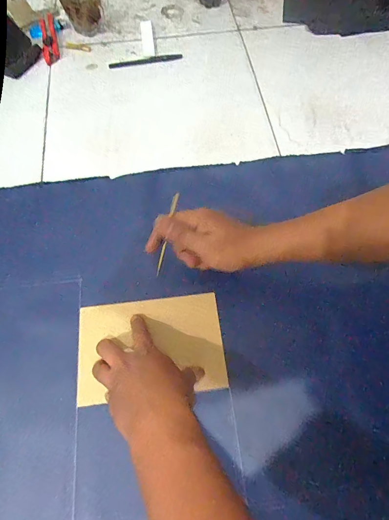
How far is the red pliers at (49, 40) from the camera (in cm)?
62.9
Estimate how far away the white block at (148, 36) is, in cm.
64.1
